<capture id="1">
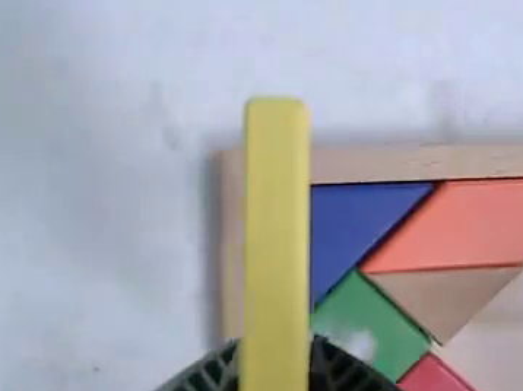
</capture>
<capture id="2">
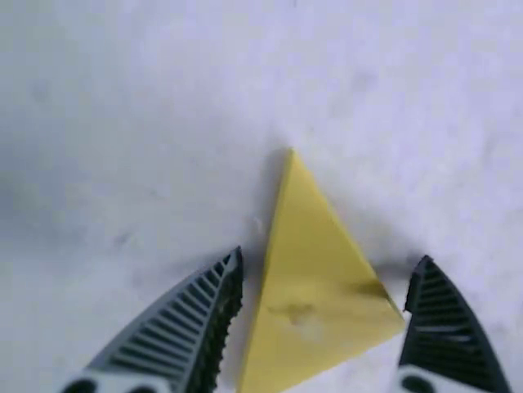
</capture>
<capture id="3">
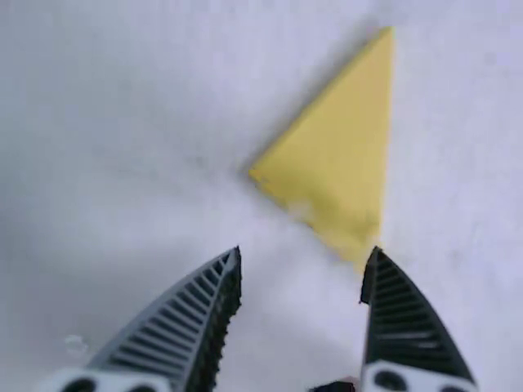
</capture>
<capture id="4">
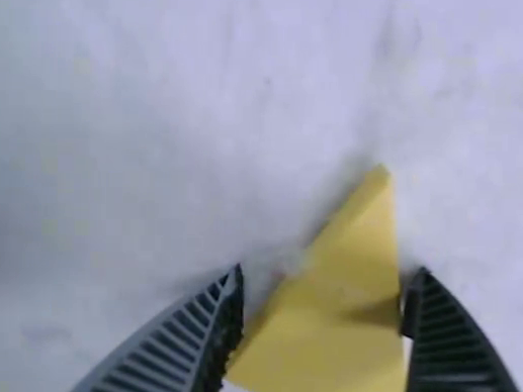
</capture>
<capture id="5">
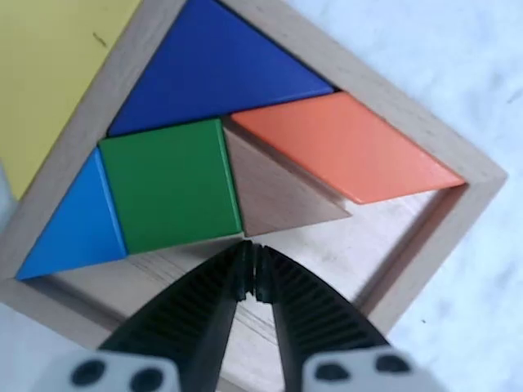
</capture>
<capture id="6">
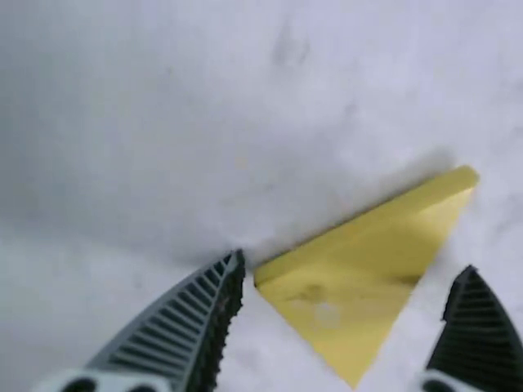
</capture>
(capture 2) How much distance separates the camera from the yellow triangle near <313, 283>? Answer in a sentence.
From the lens, the yellow triangle near <313, 283> is about 0.115 m away.

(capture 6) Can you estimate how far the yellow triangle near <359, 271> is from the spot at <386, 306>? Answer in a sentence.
As the crow flies, the spot at <386, 306> to the yellow triangle near <359, 271> is 0.020 m.

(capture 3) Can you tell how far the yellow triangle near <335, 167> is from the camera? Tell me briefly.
The depth of the yellow triangle near <335, 167> is 0.143 m.

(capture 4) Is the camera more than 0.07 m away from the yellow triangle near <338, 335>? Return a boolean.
True

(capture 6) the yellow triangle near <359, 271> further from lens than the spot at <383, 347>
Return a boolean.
False

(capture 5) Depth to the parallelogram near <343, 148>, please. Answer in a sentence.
The distance from the camera to the parallelogram near <343, 148> is 0.113 m.

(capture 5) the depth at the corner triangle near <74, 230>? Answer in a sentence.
Measured from the camera, the corner triangle near <74, 230> is 0.111 m away.

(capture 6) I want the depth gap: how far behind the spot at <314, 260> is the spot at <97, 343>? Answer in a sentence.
Measured from the camera, the spot at <97, 343> sits behind the spot at <314, 260> by 0.027 m.

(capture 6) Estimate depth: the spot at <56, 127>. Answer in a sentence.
The distance between the lens and the spot at <56, 127> is 0.092 m.

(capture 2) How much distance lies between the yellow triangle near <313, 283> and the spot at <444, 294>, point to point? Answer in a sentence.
The segment joining the yellow triangle near <313, 283> and the spot at <444, 294> has a length of 0.036 m.

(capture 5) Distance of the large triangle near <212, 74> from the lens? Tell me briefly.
The depth of the large triangle near <212, 74> is 0.107 m.

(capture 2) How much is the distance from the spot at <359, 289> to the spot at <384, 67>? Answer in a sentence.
The segment joining the spot at <359, 289> and the spot at <384, 67> has a length of 0.066 m.

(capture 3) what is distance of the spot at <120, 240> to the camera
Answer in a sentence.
The spot at <120, 240> lies at roughly 0.156 m from the camera.

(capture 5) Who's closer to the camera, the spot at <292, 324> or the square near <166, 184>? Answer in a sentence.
Comparing the spot at <292, 324> with the square near <166, 184>, the nearer to the camera is the spot at <292, 324>.

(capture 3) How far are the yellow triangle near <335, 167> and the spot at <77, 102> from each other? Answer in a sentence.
The distance separating the yellow triangle near <335, 167> and the spot at <77, 102> is roughly 0.100 m.

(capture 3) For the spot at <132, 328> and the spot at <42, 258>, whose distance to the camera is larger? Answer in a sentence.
Comparing the spot at <132, 328> with the spot at <42, 258>, the object at greater depth is the spot at <42, 258>.

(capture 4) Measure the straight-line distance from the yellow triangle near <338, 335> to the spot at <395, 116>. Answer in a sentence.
The real-world distance between the yellow triangle near <338, 335> and the spot at <395, 116> is approximately 0.057 m.

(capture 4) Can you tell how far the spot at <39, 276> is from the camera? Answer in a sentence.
The camera is separated from the spot at <39, 276> by 0.119 m.

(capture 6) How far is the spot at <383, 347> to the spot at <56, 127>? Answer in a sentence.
The distance of the spot at <383, 347> from the spot at <56, 127> is about 0.133 m.

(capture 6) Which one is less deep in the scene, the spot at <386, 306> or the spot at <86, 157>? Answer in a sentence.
In the depth comparison of the spot at <386, 306> and the spot at <86, 157>, the closer one is the spot at <86, 157>.

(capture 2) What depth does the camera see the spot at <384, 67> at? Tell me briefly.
The spot at <384, 67> is at a depth of 0.098 m.

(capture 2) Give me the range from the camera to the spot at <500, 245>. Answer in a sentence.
The spot at <500, 245> lies at roughly 0.117 m from the camera.

